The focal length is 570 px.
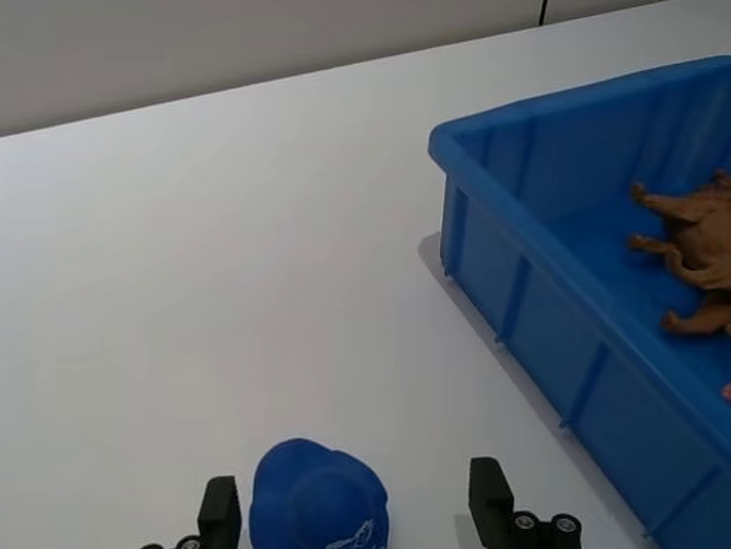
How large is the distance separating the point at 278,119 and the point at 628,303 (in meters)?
0.25

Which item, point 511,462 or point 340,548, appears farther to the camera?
point 511,462

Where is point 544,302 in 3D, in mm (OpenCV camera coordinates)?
(65, 10, 209)

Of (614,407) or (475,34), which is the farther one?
(475,34)

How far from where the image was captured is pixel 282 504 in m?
0.17

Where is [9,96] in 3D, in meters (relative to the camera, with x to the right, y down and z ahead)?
(-0.241, -0.121, 0.374)

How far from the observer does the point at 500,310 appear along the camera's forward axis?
9.70 inches

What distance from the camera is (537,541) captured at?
0.15 meters

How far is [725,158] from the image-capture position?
0.31 metres

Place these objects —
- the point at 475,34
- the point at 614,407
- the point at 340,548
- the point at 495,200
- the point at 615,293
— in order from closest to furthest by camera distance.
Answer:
the point at 340,548 → the point at 614,407 → the point at 495,200 → the point at 615,293 → the point at 475,34

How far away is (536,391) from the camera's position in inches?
9.36

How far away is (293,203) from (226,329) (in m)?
0.10

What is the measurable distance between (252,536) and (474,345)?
129 millimetres

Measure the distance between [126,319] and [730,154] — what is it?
0.32 meters

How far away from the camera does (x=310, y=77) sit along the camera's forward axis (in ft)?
1.43

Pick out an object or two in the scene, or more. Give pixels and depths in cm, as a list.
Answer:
- blue doll (320,519): 15.2 cm
- worktop (89,317): 26.3 cm

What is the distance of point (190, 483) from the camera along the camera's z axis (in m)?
0.21

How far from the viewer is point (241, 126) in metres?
0.39
